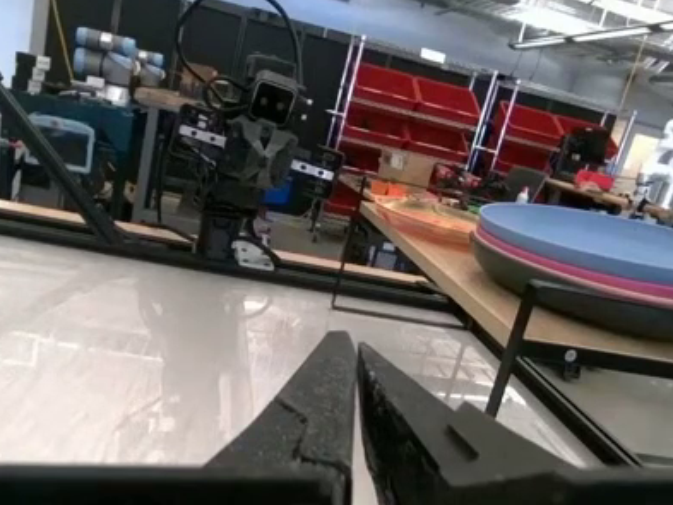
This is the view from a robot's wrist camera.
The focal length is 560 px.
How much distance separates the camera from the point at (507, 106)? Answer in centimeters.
Around 441.0cm.
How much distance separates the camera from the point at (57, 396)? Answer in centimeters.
Around 38.9cm.
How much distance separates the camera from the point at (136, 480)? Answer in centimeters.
Around 3.5cm.
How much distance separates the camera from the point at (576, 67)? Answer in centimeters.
Around 482.6cm.
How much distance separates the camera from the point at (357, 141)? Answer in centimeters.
Around 384.0cm.
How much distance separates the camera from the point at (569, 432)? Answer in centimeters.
Around 55.5cm.
